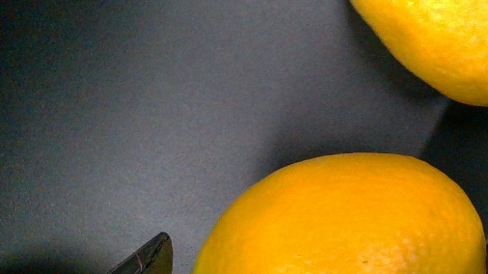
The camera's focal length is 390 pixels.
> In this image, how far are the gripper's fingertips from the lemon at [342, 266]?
That's about 0.5 in.
